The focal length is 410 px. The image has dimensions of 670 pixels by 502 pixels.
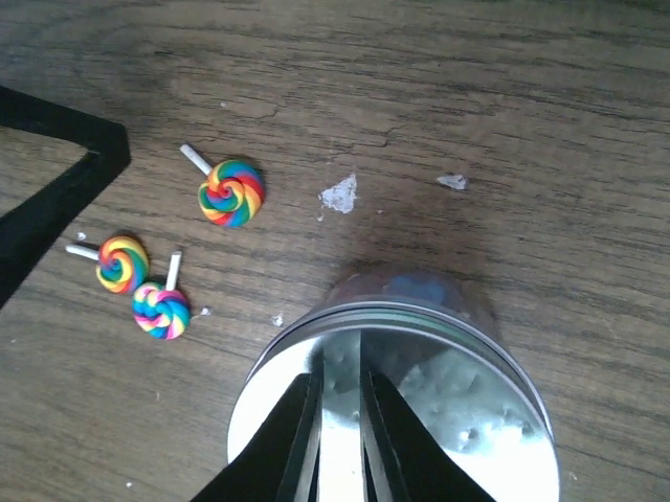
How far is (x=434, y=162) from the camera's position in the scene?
15.1cm

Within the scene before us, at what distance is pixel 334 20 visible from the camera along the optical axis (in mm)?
149

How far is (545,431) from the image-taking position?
0.295 feet

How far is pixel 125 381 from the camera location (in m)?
0.197

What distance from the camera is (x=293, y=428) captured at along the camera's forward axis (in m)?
0.068

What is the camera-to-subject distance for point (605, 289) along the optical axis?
14.6cm

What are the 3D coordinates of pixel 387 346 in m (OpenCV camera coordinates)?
(0.013, 0.022, 0.094)

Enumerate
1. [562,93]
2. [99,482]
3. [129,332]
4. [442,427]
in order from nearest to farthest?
[442,427] → [562,93] → [129,332] → [99,482]

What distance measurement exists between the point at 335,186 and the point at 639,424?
0.146 meters

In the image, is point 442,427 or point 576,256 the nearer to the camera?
point 442,427

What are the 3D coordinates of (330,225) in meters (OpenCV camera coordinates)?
(-0.001, -0.010, 0.163)

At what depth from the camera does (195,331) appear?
18.4 cm

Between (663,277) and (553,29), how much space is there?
9.4 centimetres

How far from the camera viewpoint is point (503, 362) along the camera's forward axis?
0.312 feet

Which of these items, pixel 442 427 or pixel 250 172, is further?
pixel 250 172

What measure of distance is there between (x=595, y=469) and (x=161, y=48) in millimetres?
241

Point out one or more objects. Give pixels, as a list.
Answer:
- clear jar (461, 403)

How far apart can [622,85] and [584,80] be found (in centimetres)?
1.2
